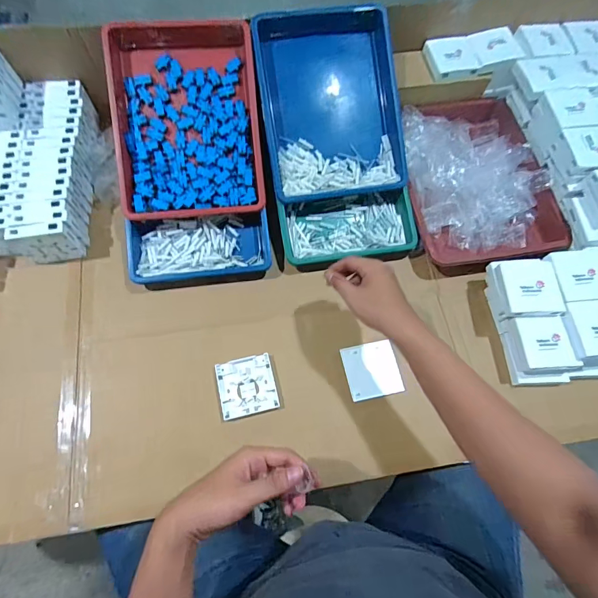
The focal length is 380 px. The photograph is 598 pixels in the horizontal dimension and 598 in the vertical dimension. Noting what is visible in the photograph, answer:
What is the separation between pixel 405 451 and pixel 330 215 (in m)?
0.413

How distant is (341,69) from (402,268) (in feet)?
1.231

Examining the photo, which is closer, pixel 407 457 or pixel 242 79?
pixel 407 457

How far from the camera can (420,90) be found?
2.370 feet

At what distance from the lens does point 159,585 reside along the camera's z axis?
352 mm

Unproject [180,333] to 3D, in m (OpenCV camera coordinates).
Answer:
(-0.196, 0.057, 0.622)

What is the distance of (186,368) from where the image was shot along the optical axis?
0.605 m

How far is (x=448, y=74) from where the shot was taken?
0.702m

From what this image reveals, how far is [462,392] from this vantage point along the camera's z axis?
17.17 inches

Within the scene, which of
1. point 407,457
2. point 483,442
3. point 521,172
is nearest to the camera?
point 483,442

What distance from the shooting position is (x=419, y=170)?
2.252ft

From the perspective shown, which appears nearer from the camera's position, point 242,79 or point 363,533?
point 363,533

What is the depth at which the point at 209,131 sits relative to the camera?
65.4cm

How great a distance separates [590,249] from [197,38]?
750 millimetres

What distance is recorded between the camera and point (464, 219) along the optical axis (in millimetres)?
696

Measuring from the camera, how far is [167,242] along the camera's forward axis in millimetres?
660

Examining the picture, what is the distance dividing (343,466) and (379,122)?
0.593 metres

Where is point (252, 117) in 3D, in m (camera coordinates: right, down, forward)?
(-0.080, -0.306, 0.639)

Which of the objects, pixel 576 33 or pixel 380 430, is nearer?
pixel 380 430

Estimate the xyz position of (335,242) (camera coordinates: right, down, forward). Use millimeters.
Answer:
(65, -102, 682)

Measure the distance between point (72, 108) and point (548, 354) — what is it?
2.935 ft

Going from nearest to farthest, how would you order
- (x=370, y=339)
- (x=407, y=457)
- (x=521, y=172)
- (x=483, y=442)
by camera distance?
(x=483, y=442) → (x=407, y=457) → (x=370, y=339) → (x=521, y=172)

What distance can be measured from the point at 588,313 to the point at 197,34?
0.777 meters
